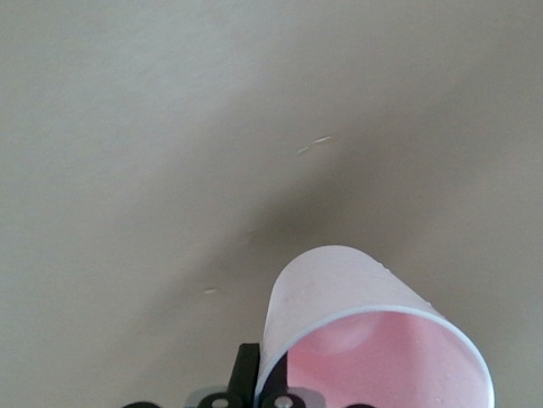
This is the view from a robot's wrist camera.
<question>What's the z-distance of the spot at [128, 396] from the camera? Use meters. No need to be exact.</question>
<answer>I'd estimate 0.32 m.</answer>
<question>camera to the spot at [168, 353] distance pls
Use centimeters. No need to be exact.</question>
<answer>It's 32 cm away.</answer>
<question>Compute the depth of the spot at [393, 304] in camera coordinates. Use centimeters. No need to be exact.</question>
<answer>12 cm, roughly.</answer>
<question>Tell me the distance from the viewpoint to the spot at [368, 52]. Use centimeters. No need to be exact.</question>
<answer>Its depth is about 28 cm.</answer>
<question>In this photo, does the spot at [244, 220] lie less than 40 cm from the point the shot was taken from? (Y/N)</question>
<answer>Y.</answer>
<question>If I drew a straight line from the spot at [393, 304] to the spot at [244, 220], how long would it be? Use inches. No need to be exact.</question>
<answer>Roughly 7 in.</answer>
